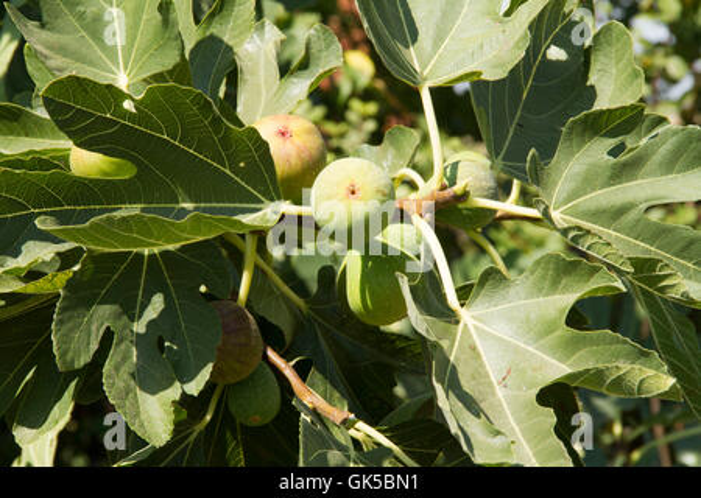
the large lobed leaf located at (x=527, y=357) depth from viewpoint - 0.63 metres
